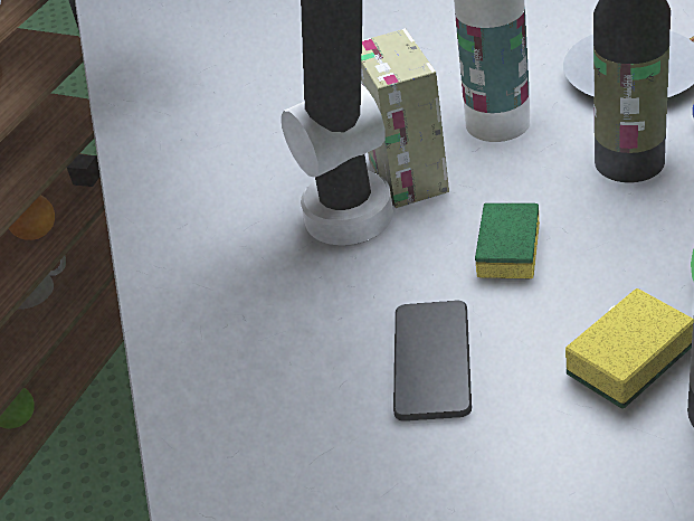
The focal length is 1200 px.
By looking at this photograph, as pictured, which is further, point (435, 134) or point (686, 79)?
point (686, 79)

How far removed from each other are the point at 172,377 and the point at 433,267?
0.28 meters

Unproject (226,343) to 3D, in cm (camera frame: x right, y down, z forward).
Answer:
(-11.8, 8.2, 118.2)

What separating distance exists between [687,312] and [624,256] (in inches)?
3.88

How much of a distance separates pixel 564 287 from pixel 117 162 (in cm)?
57.4

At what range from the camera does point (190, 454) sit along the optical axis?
3.550ft

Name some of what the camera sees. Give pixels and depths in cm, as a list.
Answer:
- box (406,117): 123.1 cm
- sponge (629,348): 105.2 cm

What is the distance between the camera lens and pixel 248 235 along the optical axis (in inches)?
51.30

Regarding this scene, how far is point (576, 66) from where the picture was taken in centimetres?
143.3

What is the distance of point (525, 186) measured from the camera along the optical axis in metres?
1.30

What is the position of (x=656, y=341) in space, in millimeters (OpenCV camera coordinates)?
(274, 72, 1054)

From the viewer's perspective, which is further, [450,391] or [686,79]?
[686,79]

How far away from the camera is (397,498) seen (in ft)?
3.32

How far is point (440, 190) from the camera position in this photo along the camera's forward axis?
1304 mm

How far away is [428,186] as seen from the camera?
4.249ft

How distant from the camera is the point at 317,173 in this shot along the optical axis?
1.20 m

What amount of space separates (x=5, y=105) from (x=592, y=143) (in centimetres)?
99.6
